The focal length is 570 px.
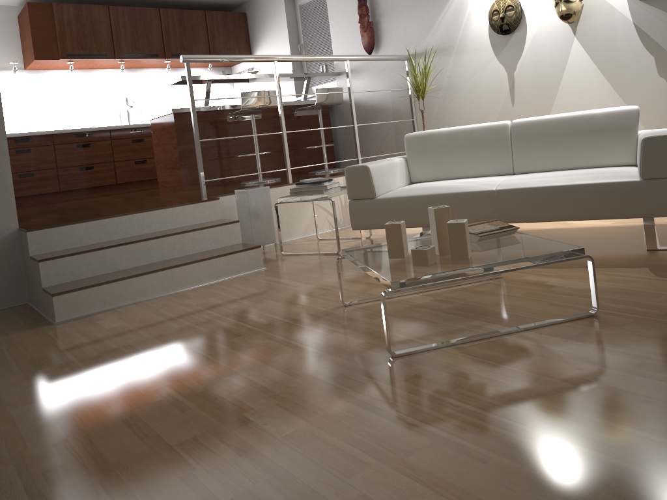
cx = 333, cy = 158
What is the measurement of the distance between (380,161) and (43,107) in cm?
500

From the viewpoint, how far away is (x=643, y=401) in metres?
1.40

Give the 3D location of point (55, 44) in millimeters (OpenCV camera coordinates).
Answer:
(-3112, -1277, 6374)

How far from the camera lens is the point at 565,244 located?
6.90ft

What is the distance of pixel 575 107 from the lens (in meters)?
4.25

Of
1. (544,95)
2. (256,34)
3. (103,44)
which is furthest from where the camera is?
(256,34)

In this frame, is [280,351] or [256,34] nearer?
[280,351]

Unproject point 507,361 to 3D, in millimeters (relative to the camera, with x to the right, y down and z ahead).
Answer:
(528, 617, 1733)

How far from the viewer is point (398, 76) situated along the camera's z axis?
224 inches

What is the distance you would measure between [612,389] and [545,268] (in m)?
1.32

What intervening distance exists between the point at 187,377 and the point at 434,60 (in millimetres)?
4017

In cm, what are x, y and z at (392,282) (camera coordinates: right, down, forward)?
(19, 41, 187)

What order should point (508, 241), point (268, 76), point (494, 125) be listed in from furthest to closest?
point (268, 76) → point (494, 125) → point (508, 241)

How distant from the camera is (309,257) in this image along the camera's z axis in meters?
3.77

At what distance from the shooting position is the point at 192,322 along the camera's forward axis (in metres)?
2.57

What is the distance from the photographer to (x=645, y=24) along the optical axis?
3.80m

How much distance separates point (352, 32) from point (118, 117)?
3175 millimetres

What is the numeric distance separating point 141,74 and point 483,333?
6584 millimetres

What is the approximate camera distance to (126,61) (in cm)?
696

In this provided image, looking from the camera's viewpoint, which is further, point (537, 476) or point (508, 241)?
point (508, 241)

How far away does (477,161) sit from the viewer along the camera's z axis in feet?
12.1

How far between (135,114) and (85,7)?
1410 millimetres
